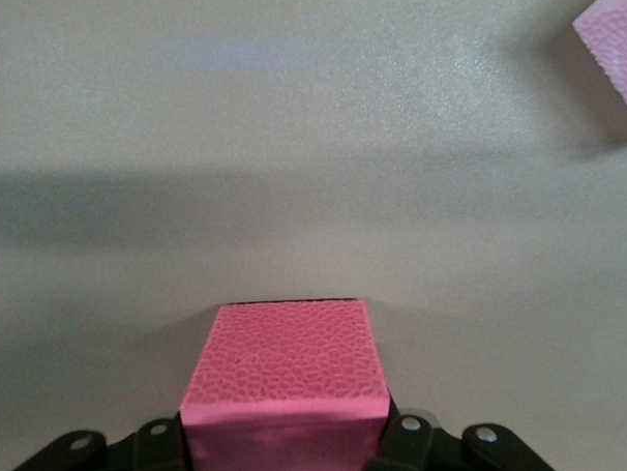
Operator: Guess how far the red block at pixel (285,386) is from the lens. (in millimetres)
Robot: 116 millimetres.
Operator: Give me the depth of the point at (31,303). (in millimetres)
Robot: 166 millimetres.
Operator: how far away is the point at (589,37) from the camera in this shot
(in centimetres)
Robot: It's about 15.2 centimetres away.
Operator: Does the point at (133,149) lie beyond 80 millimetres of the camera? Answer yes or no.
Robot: Yes
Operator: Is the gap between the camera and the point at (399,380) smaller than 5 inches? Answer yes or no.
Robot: No
